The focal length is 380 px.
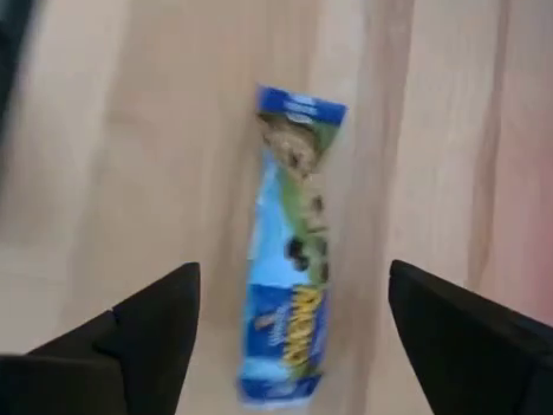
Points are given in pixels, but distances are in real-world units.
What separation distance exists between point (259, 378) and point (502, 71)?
6.98 inches

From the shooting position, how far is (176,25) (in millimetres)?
181

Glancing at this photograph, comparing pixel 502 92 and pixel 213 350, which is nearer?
pixel 213 350

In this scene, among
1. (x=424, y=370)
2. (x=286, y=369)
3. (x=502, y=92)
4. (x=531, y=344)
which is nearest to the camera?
(x=531, y=344)

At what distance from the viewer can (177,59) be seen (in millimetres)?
178

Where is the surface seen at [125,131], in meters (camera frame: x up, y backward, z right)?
(0.035, -0.172, -0.069)

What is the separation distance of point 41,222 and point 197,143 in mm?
78

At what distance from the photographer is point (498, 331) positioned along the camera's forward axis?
2.65 inches

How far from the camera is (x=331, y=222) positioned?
17.1 cm

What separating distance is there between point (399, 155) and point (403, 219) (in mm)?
29

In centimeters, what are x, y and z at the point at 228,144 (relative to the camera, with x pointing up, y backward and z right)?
(2.9, -17.4, -2.2)

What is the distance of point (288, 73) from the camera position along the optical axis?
181 mm

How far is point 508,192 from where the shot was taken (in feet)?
0.584

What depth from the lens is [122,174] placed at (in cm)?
16.9

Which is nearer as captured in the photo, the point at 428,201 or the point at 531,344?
the point at 531,344

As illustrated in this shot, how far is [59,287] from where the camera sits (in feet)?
0.526

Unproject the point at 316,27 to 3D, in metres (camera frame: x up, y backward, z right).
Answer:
(0.086, -0.185, 0.019)

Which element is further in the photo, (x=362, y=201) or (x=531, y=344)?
(x=362, y=201)

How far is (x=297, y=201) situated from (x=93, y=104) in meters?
0.106

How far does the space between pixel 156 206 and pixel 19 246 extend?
2.46 inches

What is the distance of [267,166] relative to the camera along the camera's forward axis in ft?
0.484

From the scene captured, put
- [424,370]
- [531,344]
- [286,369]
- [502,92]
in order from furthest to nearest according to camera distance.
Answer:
[502,92] > [286,369] > [424,370] > [531,344]

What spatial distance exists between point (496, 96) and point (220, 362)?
0.175 metres
